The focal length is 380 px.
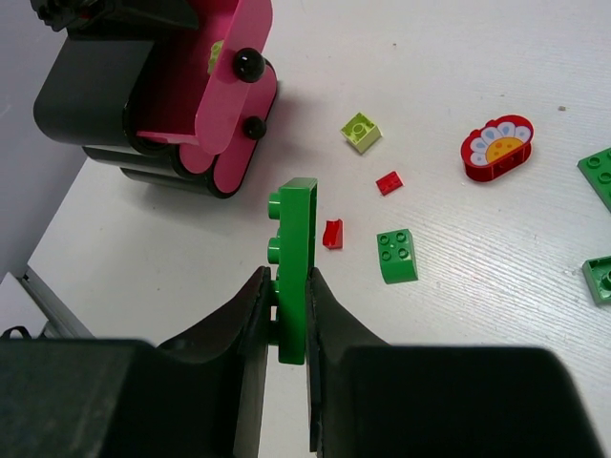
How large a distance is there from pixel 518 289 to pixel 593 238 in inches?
2.85

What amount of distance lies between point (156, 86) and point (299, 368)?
32.6 centimetres

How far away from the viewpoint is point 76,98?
1.313ft

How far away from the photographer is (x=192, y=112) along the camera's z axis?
0.375 meters

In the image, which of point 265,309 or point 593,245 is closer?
point 265,309

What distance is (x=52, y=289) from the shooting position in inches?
24.87

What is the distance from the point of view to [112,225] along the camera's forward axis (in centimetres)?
60.9

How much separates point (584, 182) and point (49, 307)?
75.9 cm

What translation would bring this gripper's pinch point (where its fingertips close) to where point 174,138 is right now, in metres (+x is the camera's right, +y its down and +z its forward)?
(-0.117, -0.107, 0.200)

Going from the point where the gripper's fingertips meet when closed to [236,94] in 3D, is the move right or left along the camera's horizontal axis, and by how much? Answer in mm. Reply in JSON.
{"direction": "left", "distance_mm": 60}

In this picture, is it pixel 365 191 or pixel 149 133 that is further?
pixel 365 191

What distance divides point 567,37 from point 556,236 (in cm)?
20.7

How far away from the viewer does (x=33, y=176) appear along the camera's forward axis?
0.683 meters

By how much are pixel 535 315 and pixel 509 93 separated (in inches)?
8.73

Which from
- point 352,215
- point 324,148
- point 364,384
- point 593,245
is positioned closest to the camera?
point 364,384

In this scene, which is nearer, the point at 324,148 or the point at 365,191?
the point at 365,191

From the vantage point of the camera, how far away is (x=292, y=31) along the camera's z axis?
1.814 ft

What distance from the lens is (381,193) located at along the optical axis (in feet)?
1.327

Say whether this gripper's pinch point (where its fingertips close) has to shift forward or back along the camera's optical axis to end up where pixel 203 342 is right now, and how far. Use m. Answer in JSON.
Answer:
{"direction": "back", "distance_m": 0.073}

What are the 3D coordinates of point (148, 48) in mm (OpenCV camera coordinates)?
(-155, -184, 364)

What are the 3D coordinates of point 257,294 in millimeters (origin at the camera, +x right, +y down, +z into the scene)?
(-15, 18, 112)

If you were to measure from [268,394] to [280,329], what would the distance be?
0.301 metres

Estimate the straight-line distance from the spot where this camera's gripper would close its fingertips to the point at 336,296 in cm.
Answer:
25.5

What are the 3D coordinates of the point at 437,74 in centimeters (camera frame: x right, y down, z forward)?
(14.9, -18.1, 42.1)

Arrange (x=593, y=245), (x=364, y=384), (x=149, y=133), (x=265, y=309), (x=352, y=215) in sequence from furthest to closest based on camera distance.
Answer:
(x=352, y=215), (x=149, y=133), (x=593, y=245), (x=265, y=309), (x=364, y=384)

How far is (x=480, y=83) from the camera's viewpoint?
0.395 meters

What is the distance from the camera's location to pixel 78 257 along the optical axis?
2.052ft
